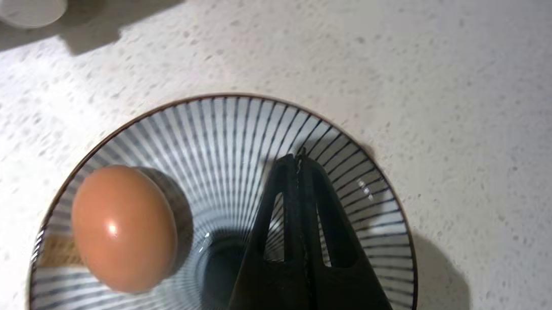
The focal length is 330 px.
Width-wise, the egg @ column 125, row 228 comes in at 43 millimeters.
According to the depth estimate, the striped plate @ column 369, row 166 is 175 millimeters from the camera.
